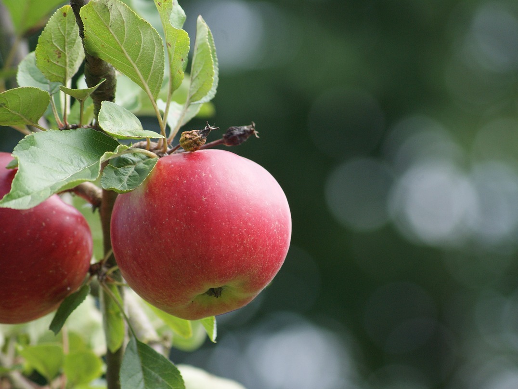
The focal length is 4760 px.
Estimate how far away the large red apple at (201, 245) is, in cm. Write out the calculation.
Edges: (110, 234), (291, 234)
True span ~ 6.6 cm
Span in the image = 291 - 110 = 181 px
Depth = focal length * true span / span in the image = 4760 * 6.6 / 181 = 173.6 cm
